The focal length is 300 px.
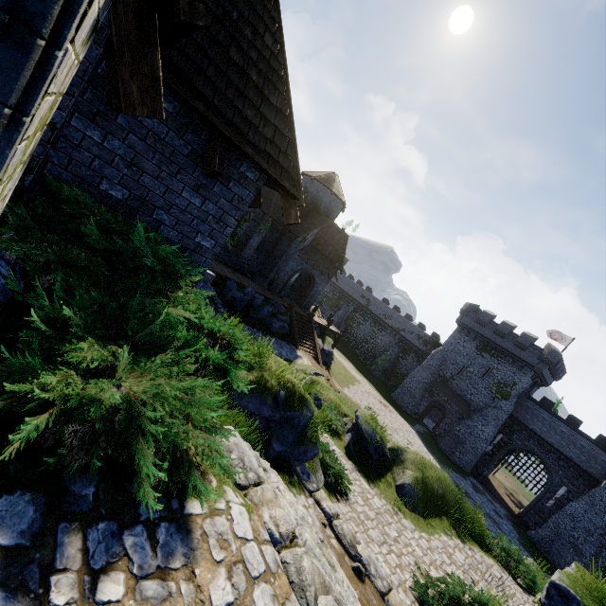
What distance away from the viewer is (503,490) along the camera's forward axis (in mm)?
40156

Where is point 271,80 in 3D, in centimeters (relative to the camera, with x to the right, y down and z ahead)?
(-54, -380, 517)

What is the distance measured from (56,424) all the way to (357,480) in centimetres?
1347

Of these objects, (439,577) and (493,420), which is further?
(493,420)

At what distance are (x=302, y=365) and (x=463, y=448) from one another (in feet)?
85.6

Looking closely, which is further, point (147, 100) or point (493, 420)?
point (493, 420)

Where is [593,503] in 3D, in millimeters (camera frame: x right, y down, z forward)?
(26879, 18548, 28062)

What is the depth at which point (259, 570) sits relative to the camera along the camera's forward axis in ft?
8.79

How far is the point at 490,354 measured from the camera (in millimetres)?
37938

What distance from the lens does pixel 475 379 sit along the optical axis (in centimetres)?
3806

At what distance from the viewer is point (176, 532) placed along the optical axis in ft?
8.00

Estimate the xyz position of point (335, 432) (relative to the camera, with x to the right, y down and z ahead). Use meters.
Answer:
(1.74, 6.89, 16.16)

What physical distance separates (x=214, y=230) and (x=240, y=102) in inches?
83.0

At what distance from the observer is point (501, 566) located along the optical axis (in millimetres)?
14523

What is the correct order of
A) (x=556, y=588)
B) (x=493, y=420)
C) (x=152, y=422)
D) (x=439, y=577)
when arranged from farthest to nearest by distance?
(x=493, y=420) > (x=439, y=577) > (x=556, y=588) > (x=152, y=422)

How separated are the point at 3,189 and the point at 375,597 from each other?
8018 millimetres

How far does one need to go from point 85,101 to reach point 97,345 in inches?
140

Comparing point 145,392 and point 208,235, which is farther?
point 208,235

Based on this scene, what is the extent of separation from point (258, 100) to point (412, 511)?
1611cm

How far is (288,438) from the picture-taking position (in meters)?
7.68

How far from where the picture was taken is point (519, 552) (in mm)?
16031

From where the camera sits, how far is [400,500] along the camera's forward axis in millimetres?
13133

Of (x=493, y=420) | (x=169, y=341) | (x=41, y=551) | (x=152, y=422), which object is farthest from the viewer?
(x=493, y=420)
